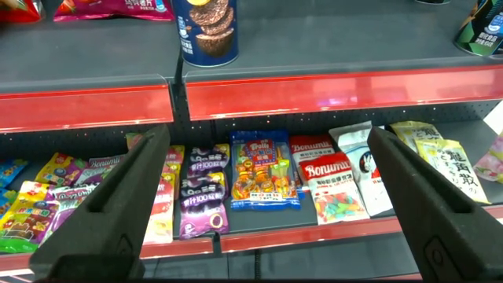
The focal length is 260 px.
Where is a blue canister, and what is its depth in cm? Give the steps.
Location: (208, 31)
Opposite edges: (179, 33), (237, 31)
Size in pixels = √((237 − 179)² + (33 − 31)²) = 58 px
Actual size ≈ 5.9 cm
Depth = focal length × actual size ÷ size in pixels = 260 × 5.9 ÷ 58 = 26.4 cm
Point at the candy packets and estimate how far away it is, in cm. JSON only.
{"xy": [263, 173], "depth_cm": 64.8}
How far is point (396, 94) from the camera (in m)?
0.291
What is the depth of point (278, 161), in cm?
67.2
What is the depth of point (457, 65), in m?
0.286
